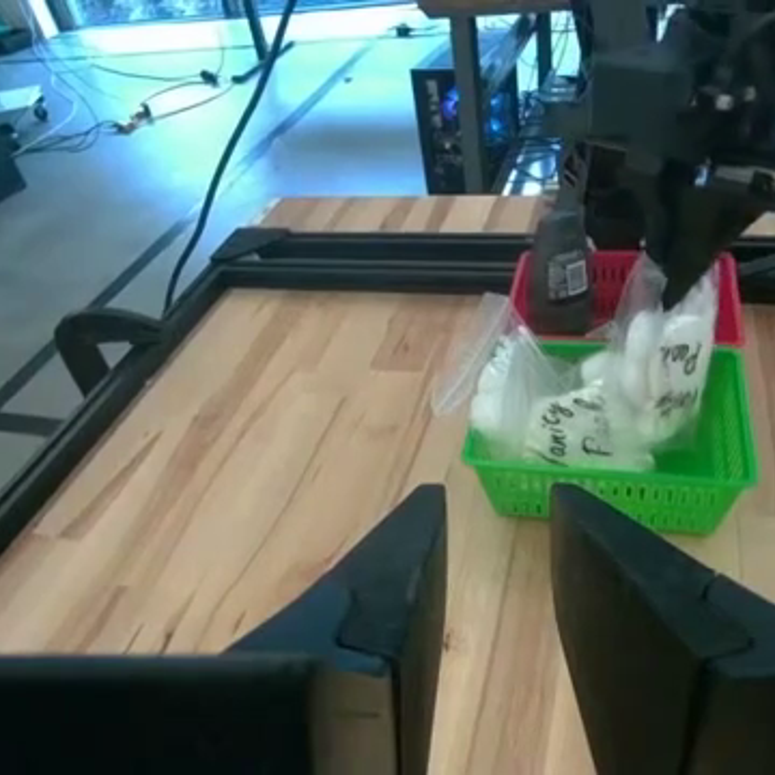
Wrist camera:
To center on the bag located at x=674, y=364, the arm must translate right.
Seen from the camera, the bag located at x=674, y=364 lies at a depth of 37.7 centimetres.
